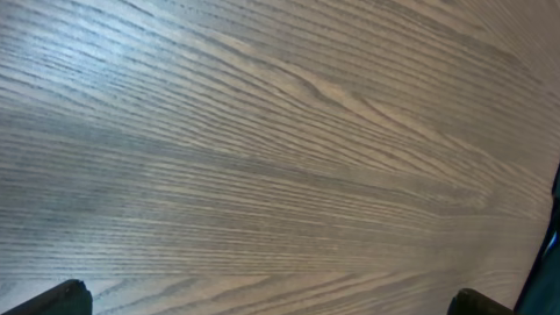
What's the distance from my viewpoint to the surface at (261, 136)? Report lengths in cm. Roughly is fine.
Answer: About 27 centimeters
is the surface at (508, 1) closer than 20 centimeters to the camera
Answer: Nope
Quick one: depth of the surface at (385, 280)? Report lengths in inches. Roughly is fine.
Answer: About 16 inches
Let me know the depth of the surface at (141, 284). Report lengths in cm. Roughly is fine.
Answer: About 24 centimeters
